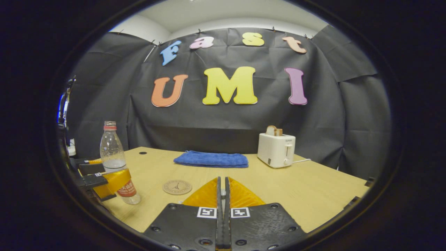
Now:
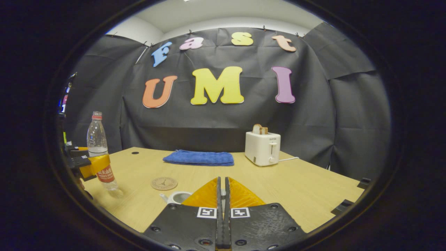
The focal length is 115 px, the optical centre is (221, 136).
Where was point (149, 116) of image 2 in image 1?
[158, 116]
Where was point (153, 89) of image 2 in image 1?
[162, 87]
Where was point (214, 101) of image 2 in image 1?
[226, 101]
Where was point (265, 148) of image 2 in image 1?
[281, 150]
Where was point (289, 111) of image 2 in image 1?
[301, 113]
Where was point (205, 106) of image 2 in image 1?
[218, 106]
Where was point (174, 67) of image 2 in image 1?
[184, 66]
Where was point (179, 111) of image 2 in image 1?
[190, 111]
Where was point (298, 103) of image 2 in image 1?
[310, 105]
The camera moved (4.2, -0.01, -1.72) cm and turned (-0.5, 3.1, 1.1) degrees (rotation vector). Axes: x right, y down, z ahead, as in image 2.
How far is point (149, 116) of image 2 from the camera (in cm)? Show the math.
Same point in image 1: (158, 116)
Lens distortion: too large to triangulate
Depth ≈ 82.3 cm
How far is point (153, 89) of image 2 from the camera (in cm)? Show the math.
Same point in image 1: (162, 87)
Lens distortion: too large to triangulate
Depth ≈ 80.3 cm
